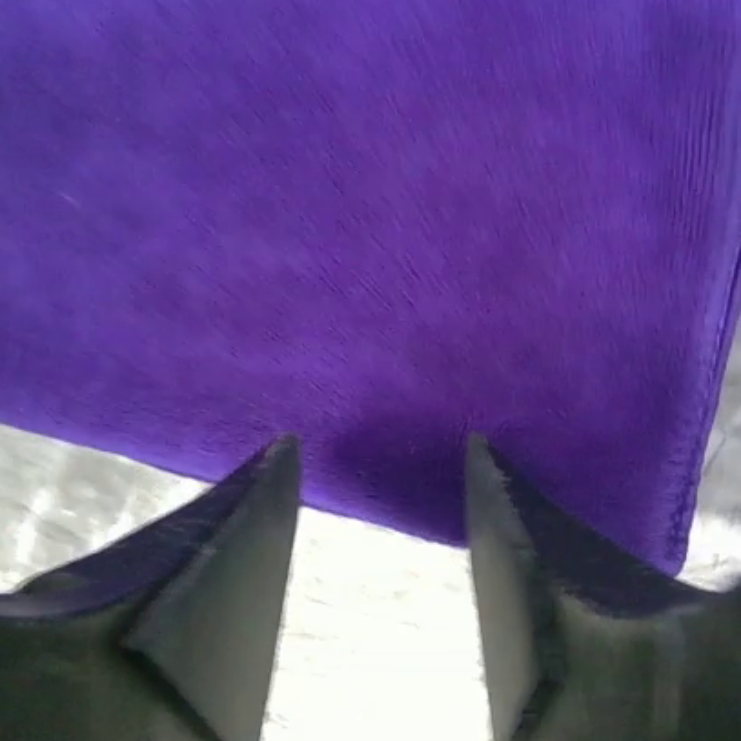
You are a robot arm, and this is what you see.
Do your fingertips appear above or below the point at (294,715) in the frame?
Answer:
above
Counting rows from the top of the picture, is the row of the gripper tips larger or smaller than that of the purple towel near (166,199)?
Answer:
larger
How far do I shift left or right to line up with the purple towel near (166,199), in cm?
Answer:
5.6 to the left
